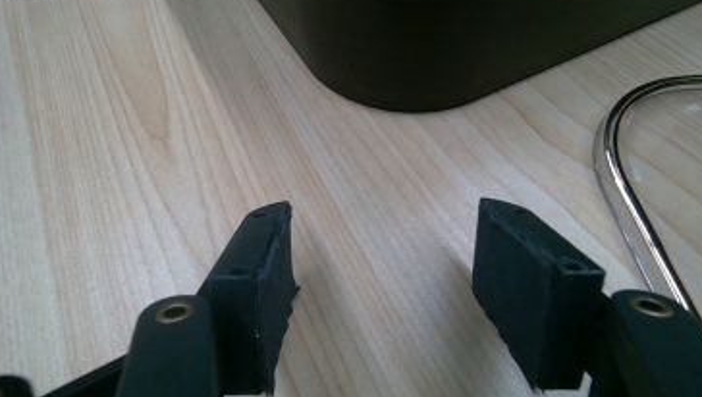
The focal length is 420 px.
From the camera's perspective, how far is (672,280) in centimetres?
10.6

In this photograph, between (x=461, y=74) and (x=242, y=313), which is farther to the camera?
(x=461, y=74)

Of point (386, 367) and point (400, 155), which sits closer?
point (386, 367)

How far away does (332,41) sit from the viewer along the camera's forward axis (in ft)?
0.416

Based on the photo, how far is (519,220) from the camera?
7.9 cm

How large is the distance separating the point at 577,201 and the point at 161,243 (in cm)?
11.8

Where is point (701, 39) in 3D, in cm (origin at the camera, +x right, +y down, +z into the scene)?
(13.1, -6.0, 15.7)

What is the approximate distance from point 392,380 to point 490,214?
0.044 meters

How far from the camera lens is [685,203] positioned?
119mm

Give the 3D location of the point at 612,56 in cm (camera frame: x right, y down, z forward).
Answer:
(9.5, -5.2, 15.3)

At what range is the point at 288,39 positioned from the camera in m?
0.157

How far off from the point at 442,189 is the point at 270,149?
0.054 meters

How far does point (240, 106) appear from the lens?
14.2 centimetres

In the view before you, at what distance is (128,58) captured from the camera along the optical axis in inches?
6.19

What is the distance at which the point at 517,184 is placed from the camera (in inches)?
4.88

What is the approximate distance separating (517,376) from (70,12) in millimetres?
211

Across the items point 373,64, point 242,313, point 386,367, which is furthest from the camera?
point 373,64

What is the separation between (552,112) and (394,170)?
0.058 meters

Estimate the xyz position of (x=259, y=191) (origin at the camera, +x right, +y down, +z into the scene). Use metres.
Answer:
(-0.027, -0.002, 0.124)

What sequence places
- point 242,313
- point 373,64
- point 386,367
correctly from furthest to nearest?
point 373,64
point 386,367
point 242,313

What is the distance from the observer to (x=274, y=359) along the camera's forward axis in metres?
0.073

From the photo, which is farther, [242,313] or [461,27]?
[461,27]

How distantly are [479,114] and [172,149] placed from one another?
100 millimetres
